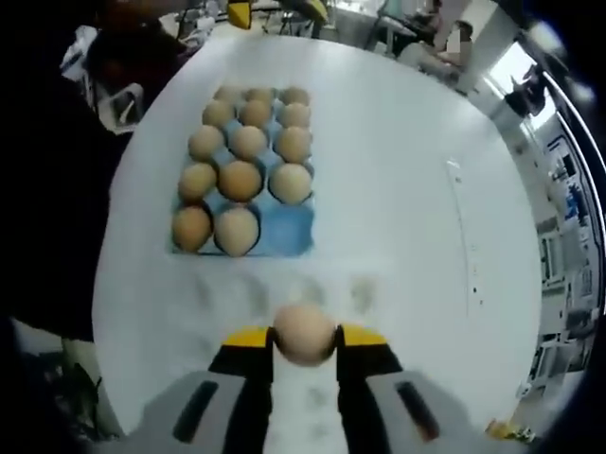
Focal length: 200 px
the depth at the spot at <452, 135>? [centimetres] Somewhere near 32.7 cm.
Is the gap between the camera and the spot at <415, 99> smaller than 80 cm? Yes.
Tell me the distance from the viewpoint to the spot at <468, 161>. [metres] About 0.311 m from the camera.
